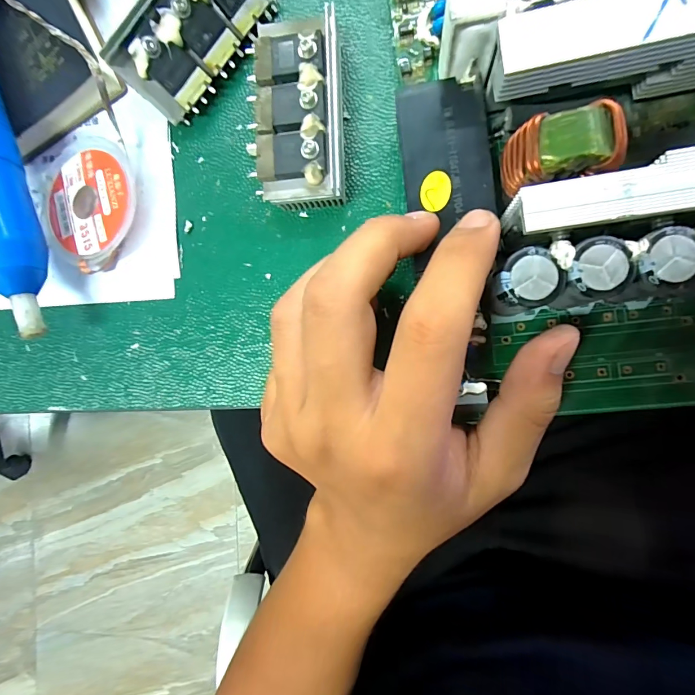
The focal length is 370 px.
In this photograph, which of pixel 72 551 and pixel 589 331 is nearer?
pixel 589 331

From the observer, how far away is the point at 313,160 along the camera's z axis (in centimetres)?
13.9

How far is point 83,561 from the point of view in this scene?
1.058 meters

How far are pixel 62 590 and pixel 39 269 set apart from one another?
4.513 ft

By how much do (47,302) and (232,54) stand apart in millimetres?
128

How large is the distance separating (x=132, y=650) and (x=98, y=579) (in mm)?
213

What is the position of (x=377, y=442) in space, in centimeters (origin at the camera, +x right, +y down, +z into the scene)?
(0.9, 2.8, 10.8)

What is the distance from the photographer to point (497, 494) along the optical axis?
0.132 m

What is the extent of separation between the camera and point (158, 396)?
0.163m

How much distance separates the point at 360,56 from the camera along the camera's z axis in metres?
0.153

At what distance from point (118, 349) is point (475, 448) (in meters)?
0.157

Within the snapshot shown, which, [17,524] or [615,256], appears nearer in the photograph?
[615,256]

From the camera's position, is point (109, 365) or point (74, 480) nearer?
point (109, 365)

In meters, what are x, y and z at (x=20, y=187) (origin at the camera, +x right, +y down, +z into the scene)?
(-0.134, -0.066, 0.153)

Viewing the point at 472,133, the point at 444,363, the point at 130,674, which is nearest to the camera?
the point at 444,363

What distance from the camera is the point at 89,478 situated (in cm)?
104.0

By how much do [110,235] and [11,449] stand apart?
131.6 cm

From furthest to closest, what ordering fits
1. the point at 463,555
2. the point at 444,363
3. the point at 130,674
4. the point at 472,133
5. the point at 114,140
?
the point at 130,674
the point at 463,555
the point at 114,140
the point at 472,133
the point at 444,363

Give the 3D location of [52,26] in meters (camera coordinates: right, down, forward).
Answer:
(-0.120, -0.131, 0.152)

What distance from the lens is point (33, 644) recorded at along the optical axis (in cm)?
109.2

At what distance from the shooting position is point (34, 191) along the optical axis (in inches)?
6.86

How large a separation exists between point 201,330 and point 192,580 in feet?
3.649

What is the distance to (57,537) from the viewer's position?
1083mm
